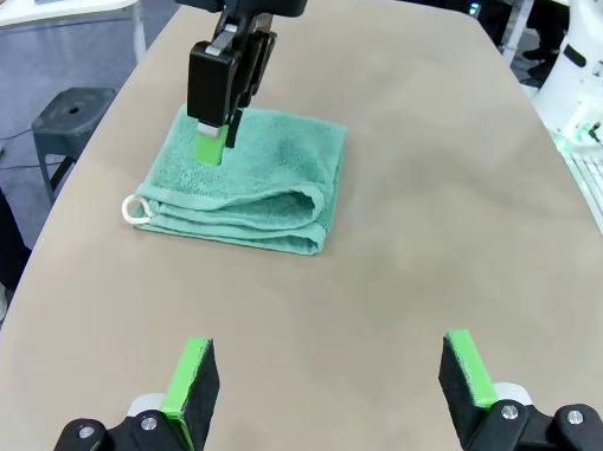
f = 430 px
The white side table located at 103,4 is at a depth of 0.772 m.
From the camera's viewpoint, the farther of the surface at 264,4 and the surface at 475,332 is the surface at 475,332.
Out of the surface at 116,58 and the surface at 600,375, closest to the camera is the surface at 600,375.
From the viewpoint, the surface at 307,33 is farther than the surface at 575,321 by approximately 0.322 m.
The camera's distance to the surface at 5,37 comes out to 2.556 m.
The white side table located at 103,4 and the surface at 600,375 sit about 1.037 m from each other.
Between the surface at 116,58 and the surface at 575,321, the distance is 2.621 m.
